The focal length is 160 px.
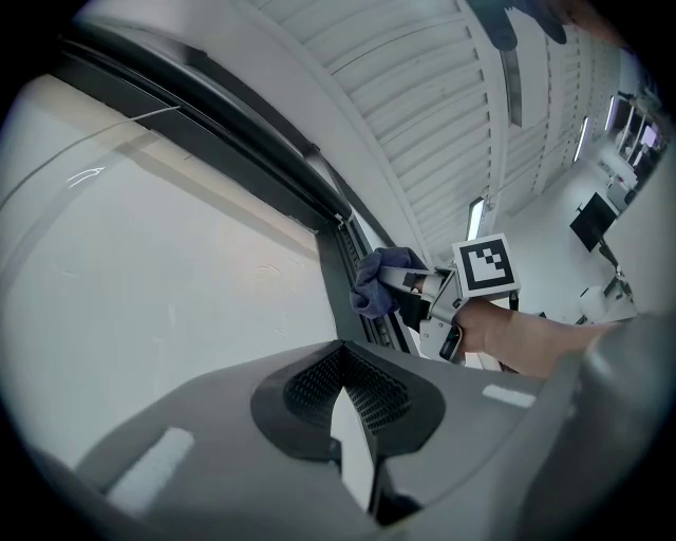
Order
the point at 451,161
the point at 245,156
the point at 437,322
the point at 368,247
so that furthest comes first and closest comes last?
the point at 451,161 > the point at 368,247 > the point at 245,156 > the point at 437,322

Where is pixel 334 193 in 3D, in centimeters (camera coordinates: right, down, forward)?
(-1.1, -15.9, 32.6)

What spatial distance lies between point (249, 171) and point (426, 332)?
36.2 cm

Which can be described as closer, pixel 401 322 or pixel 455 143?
pixel 401 322

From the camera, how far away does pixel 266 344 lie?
15.8 cm

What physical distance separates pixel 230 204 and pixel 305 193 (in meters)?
0.136

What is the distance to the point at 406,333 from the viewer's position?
25.1 centimetres

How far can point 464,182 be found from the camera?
1.659 meters

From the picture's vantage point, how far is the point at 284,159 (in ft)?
0.764

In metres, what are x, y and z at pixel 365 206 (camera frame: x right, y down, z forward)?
(0.251, -0.577, 1.445)

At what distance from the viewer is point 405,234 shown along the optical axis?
1.941m

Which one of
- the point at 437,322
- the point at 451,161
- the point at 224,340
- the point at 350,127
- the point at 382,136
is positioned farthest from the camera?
the point at 451,161

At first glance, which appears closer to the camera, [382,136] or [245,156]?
[245,156]

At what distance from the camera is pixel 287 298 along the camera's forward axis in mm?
224

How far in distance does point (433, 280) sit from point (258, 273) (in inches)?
9.00

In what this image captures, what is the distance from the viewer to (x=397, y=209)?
157.6 centimetres

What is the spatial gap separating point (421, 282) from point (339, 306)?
14.9 cm

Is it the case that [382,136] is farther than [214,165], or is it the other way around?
[382,136]

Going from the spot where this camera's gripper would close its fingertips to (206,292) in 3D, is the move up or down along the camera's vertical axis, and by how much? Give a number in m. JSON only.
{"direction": "up", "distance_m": 0.028}

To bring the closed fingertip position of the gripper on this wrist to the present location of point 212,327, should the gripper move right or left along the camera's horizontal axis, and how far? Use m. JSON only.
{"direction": "left", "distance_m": 0.127}

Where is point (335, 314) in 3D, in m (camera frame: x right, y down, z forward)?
(-0.007, 0.085, 0.282)

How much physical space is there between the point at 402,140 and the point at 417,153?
0.783 ft

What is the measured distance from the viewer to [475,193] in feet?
6.072

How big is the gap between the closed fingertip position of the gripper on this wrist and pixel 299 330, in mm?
121

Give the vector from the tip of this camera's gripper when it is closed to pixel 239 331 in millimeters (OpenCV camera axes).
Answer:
(-111, 12, 32)

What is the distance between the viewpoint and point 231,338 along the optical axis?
0.132 m

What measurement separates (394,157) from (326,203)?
1486 millimetres
